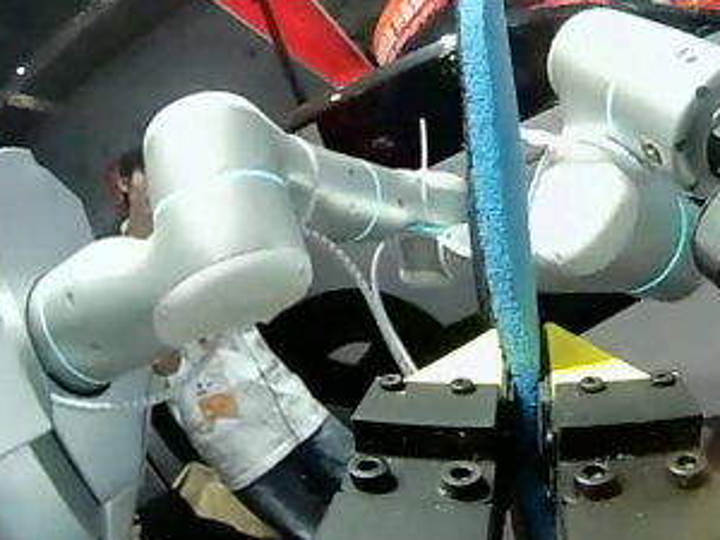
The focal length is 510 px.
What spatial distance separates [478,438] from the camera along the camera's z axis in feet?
0.280

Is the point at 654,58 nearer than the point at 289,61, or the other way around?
the point at 654,58

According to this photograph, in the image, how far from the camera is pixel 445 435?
0.087m

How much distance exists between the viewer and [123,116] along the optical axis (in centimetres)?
653.9

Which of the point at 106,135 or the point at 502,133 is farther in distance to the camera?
the point at 106,135

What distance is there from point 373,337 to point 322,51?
533.3cm

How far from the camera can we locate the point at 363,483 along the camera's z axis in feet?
0.276

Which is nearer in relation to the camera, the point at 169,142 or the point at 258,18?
the point at 169,142

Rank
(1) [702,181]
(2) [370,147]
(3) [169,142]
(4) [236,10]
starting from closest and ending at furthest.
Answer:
(1) [702,181], (3) [169,142], (2) [370,147], (4) [236,10]

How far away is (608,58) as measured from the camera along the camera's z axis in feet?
1.002

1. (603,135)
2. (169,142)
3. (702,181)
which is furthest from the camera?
(169,142)

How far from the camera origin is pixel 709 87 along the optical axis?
8.75 inches

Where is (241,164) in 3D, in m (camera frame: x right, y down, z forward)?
(-0.098, -0.079, 0.401)

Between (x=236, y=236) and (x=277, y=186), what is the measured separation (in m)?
0.062

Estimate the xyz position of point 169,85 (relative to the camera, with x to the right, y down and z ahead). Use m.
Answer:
(-2.850, -2.348, 6.595)

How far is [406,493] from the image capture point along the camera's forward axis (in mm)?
82

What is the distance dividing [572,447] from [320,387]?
303.2 centimetres

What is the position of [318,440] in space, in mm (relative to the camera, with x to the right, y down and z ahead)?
(-144, 480, 1395)

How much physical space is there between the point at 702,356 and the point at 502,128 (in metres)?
0.701

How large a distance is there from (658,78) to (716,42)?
9.013 ft

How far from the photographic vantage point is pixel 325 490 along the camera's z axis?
1368 mm

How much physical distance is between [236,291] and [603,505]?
0.344 m

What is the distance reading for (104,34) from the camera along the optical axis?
604.8 cm
